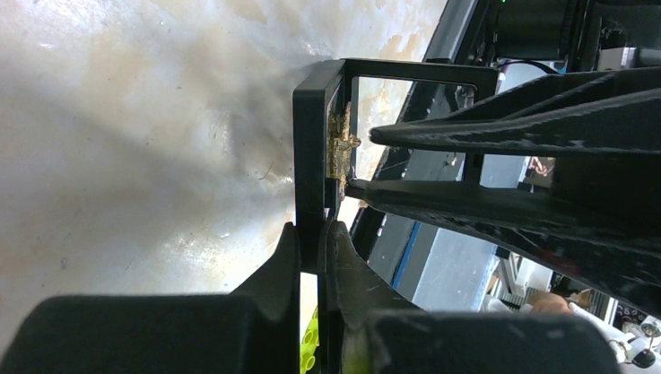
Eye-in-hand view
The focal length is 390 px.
Operator: Let me know the depth of the surface at <558, 10>.
A: 309 mm
B: 506 mm
Robot: A: 309 mm
Operator: closer to camera: the surface at <5, 333> or the surface at <406, 51>?
A: the surface at <5, 333>
B: the surface at <406, 51>
Robot: A: the surface at <5, 333>
Operator: Need depth of the surface at <313, 221> from the camera.
A: 903 mm
B: 253 mm
C: 134 mm
D: 478 mm
Robot: C: 134 mm
Operator: How far does the surface at <610, 258> sit from the surface at <406, 51>?
A: 349 mm
B: 181 mm
Robot: B: 181 mm
